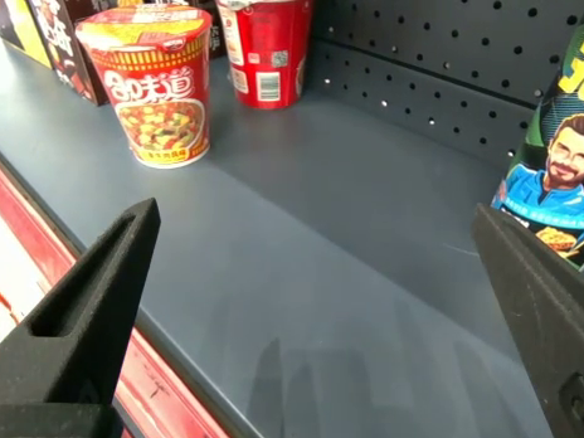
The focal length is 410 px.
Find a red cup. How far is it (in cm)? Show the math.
Location: (264, 50)
Edge pixels: (228, 54), (306, 54)
Apparent size = 306 - 228 = 78 px
Actual size ≈ 7.4 cm
Depth = focal length * actual size / apparent size = 410 * 7.4 / 78 = 38.9 cm
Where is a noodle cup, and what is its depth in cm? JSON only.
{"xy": [156, 82], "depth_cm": 28.3}
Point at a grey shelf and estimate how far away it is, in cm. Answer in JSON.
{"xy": [303, 227], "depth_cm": 28.6}
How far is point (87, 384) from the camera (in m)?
0.078
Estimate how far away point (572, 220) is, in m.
0.220
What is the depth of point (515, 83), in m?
0.288
